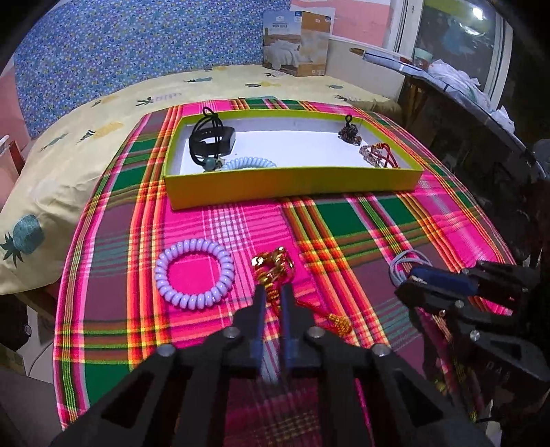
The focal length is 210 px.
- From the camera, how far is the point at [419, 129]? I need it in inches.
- 33.3 inches
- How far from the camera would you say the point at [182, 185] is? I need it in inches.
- 5.7 inches
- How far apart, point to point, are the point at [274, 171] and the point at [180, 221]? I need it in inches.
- 3.3 inches
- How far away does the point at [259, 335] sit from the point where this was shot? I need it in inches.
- 3.2 inches
